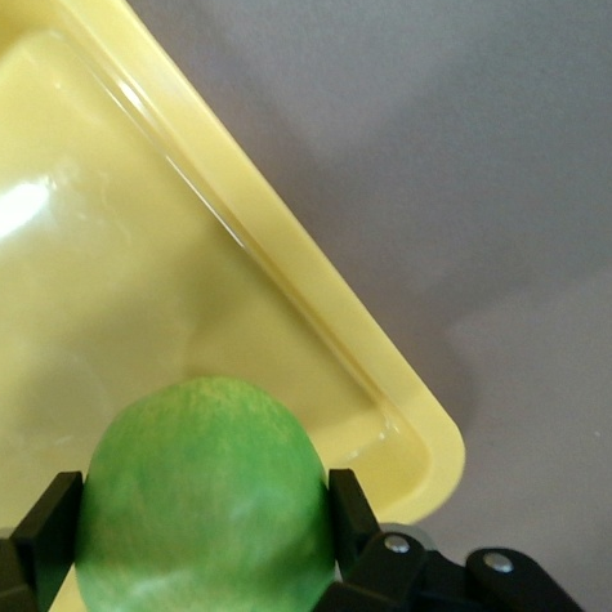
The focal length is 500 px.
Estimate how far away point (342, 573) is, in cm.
13.2
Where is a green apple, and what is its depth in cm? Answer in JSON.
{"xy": [205, 516], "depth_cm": 12.3}
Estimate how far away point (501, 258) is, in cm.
20.0
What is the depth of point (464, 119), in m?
0.177
